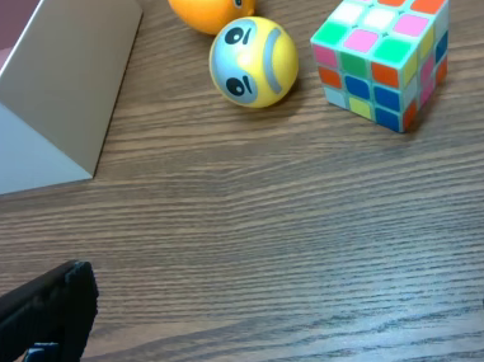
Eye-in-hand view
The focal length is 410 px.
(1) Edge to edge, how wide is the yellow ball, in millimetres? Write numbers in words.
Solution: fifty-four millimetres
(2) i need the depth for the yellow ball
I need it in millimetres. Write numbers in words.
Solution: two hundred forty-two millimetres
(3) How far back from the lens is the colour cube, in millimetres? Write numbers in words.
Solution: two hundred twelve millimetres
